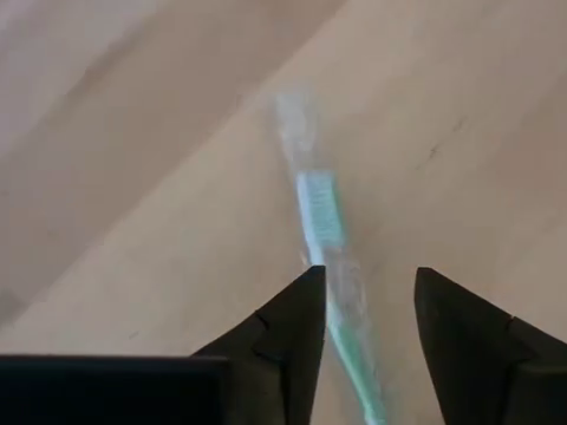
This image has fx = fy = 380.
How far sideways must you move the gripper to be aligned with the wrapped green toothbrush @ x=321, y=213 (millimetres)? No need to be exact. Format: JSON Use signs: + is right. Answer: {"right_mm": -16}
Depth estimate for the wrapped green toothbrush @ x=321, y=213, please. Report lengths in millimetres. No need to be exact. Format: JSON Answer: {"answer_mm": 167}
